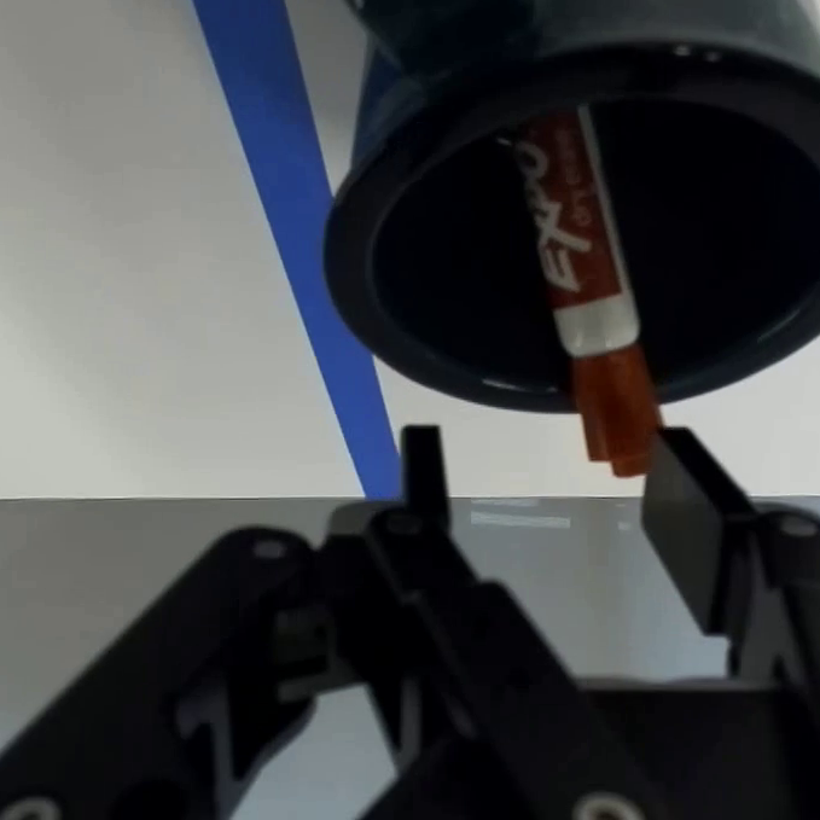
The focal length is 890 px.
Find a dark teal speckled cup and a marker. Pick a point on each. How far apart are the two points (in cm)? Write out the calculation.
Dark teal speckled cup: at (653, 18), depth ≈ 13.1 cm
Marker: at (574, 224), depth ≈ 18.2 cm
Offset in the image plane ≈ 2.1 cm
Depth offset = 18.2 − 13.1 = 5.1 cm
Distance = √(offset in the image plane² + depth offset²) = √(2.1² + 5.1²) = 5.5 cm
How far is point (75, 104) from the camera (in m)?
0.258
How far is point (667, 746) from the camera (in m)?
0.087
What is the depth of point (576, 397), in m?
0.193
